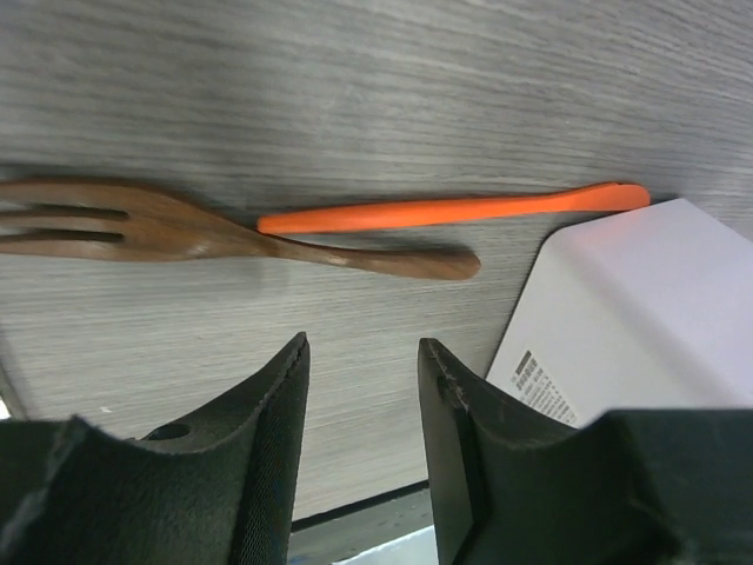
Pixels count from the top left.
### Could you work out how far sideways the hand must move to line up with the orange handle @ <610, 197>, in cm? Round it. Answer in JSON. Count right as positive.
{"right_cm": 11}

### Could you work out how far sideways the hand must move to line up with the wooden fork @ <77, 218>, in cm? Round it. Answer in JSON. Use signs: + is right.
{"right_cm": -7}

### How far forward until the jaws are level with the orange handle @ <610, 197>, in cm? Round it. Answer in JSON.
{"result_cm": 8}

